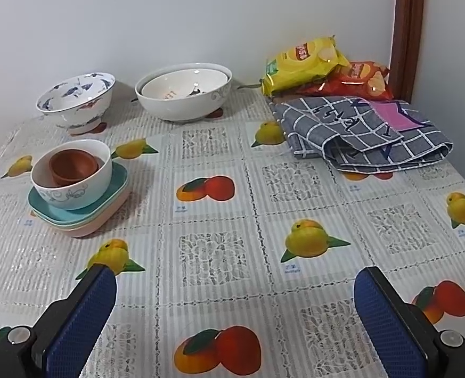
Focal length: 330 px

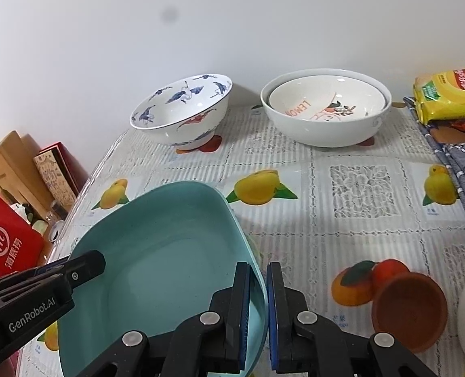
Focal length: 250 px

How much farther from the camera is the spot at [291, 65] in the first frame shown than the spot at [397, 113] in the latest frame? 264 mm
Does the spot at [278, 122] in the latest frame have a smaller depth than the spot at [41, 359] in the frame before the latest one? no
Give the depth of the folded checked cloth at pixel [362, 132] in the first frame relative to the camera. 515 mm
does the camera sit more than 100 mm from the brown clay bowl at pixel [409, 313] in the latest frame yes
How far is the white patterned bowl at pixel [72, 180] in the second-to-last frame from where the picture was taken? 409 mm
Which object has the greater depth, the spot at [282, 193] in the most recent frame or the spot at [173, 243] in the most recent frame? the spot at [282, 193] in the most recent frame
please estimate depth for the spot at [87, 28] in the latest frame 399 mm
